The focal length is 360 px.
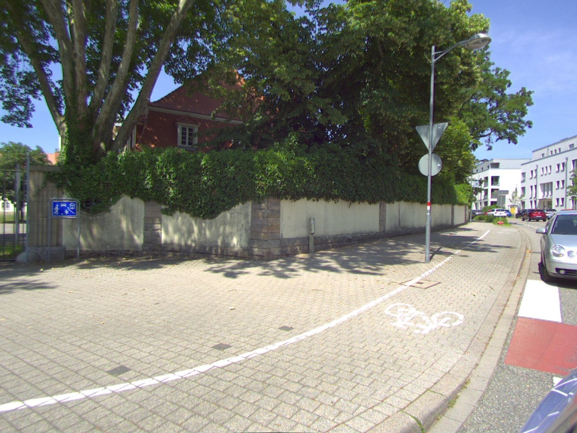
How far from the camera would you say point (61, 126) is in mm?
14177

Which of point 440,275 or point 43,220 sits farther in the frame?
point 43,220

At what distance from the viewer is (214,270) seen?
8.61 meters

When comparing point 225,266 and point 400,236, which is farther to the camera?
point 400,236

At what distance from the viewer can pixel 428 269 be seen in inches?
345

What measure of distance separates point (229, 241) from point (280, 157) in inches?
114

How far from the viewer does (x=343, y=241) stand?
12.8 meters

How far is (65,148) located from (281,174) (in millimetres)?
9323

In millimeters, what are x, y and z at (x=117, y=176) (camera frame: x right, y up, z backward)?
(-5539, 1241, -11375)

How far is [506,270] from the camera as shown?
8.53 m

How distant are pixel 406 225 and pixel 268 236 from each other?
913 cm

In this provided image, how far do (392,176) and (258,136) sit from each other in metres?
5.94

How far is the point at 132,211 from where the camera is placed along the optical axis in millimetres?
11653

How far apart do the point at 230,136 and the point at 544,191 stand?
73125 millimetres

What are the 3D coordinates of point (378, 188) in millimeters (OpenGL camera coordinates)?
(3435, 1049, -13869)

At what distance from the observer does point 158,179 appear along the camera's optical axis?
11.4 meters

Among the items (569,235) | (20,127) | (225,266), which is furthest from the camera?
(20,127)

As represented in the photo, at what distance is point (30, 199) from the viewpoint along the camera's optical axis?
10746mm

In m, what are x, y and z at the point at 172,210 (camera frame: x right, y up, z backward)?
(-3.77, 0.19, -11.52)

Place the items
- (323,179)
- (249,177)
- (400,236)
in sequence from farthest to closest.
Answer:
1. (400,236)
2. (323,179)
3. (249,177)

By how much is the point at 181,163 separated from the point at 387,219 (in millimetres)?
8776

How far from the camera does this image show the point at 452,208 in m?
23.8

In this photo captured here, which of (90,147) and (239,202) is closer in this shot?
(239,202)
